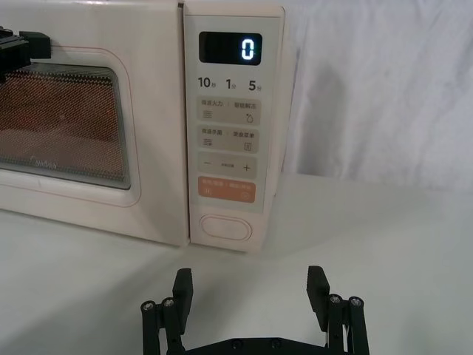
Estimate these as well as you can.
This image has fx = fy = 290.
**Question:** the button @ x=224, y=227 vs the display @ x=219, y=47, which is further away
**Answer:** The button.

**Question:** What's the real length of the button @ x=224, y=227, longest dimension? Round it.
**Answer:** That's around 2in.

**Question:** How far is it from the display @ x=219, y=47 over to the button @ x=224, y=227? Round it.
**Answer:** The distance is about 7in.

